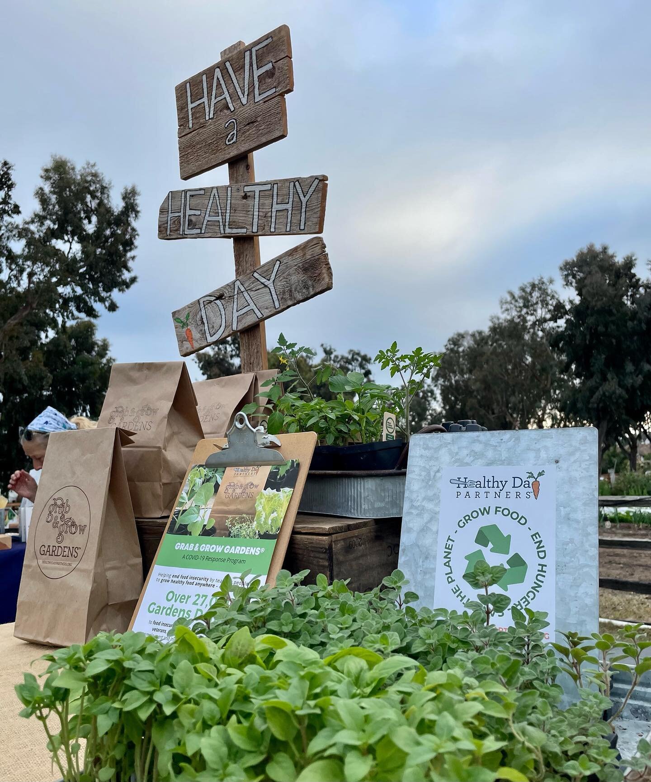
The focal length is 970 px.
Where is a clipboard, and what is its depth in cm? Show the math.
Pixel: (249, 456)
Endpoints: (130, 628), (287, 434)
Apparent span = sqrt((287 - 130)^2 + (628 - 434)^2) = 250 px
Physical span ≈ 32.7 cm
Distance from the camera = focal length * physical span / apparent span = 970 * 32.7 / 250 = 126.9 cm
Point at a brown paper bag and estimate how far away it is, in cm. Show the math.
Pixel: (80, 542)
Endpoints: (68, 644), (92, 430)
Apparent span = sqrt((92 - 68)^2 + (644 - 430)^2) = 215 px
Physical span ≈ 30.4 cm
Distance from the camera = focal length * physical span / apparent span = 970 * 30.4 / 215 = 137.2 cm
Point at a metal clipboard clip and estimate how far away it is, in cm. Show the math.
Pixel: (247, 447)
Endpoints: (208, 457), (280, 443)
Apparent span = sqrt((280 - 208)^2 + (457 - 443)^2) = 73 px
Physical span ≈ 9.7 cm
Distance from the camera = focal length * physical span / apparent span = 970 * 9.7 / 73 = 128.9 cm
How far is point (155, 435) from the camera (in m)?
1.449
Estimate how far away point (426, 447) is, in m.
1.197
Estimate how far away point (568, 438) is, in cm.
110.9
